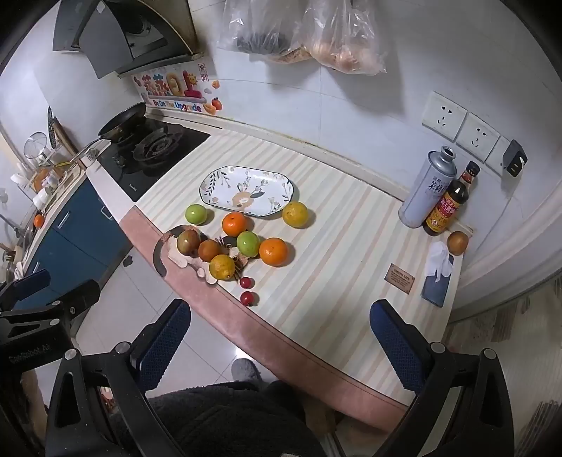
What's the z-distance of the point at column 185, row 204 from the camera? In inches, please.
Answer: 24.4 in
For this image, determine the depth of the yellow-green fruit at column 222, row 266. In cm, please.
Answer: 45.6 cm
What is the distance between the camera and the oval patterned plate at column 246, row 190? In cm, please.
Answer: 61.4 cm
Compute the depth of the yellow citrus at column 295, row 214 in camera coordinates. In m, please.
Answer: 0.504 m
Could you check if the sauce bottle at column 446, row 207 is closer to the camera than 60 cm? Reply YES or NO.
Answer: YES
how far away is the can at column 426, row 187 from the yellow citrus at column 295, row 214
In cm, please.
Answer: 31.9 cm
